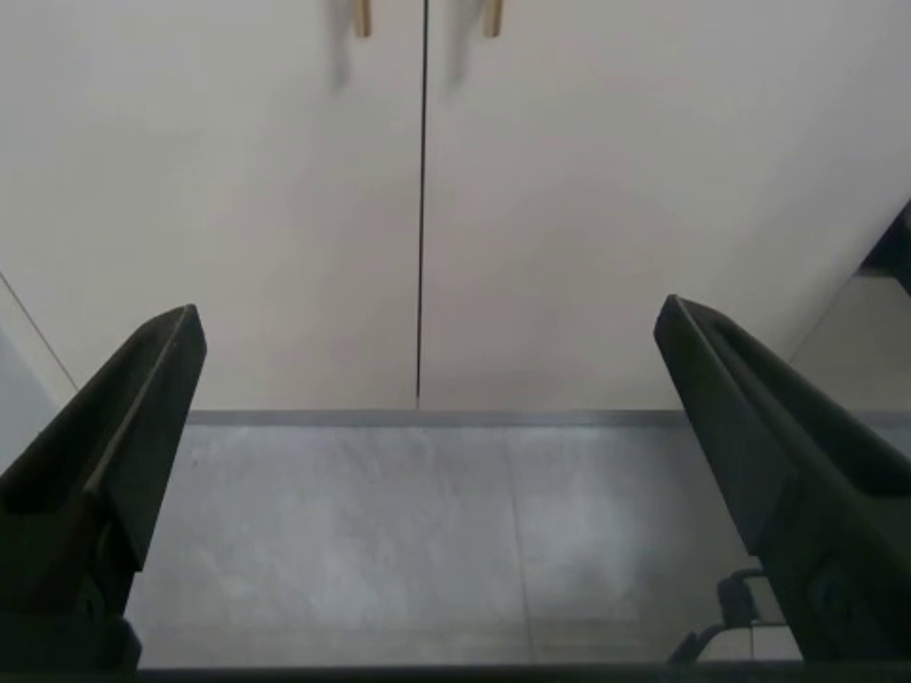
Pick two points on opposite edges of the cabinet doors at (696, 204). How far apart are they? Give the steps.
Actual size ~ 39.1 cm
Endpoints: (426, 204), (904, 204)
Size in the image = 904 - 426 = 478 px
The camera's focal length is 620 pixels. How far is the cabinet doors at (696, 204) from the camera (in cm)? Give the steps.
Distance = focal length * actual size / size in the image = 620 * 39.1 / 478 = 50.7 cm
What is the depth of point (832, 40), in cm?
39.4
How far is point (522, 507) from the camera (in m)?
0.733
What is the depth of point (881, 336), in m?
0.603
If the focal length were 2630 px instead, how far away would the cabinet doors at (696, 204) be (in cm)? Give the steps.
Distance = focal length * actual size / size in the image = 2630 * 39.1 / 478 = 215.1 cm
